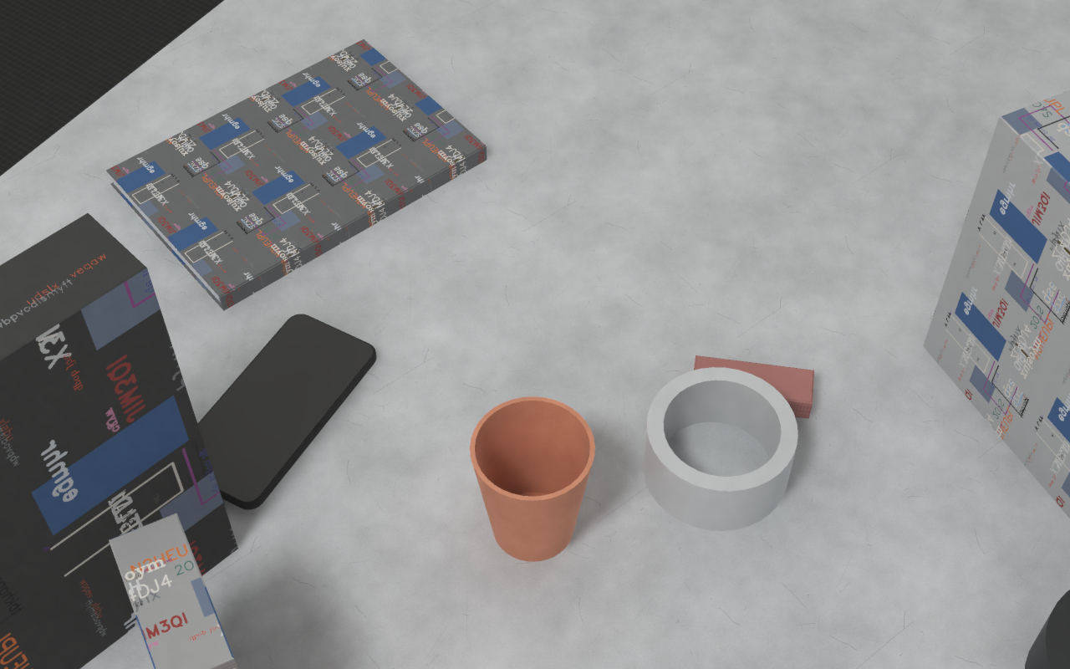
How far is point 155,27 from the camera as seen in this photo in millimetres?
2435

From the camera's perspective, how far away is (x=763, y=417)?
37.84 inches

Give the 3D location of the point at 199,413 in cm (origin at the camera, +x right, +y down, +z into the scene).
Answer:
(-23.3, 5.5, 100.0)

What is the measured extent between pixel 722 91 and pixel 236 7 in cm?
43.6

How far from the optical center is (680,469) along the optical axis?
35.92 inches

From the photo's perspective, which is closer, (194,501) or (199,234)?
(194,501)

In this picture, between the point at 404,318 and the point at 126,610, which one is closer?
the point at 126,610

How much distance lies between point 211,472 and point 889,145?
61.3cm

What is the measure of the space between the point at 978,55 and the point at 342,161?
0.55 m

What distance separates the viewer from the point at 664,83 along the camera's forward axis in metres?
1.21

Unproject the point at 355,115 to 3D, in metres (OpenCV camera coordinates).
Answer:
(-0.145, -0.177, 1.165)

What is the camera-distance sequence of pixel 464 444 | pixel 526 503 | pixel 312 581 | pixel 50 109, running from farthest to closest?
pixel 50 109, pixel 464 444, pixel 312 581, pixel 526 503

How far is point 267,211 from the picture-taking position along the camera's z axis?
3.605 feet

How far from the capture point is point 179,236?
1083 mm

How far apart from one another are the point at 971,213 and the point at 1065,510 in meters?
0.21

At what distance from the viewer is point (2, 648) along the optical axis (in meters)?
0.81

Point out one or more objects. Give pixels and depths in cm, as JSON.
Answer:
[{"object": "phone", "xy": [280, 406], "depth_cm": 99.3}]

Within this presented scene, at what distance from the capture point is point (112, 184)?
3.735ft
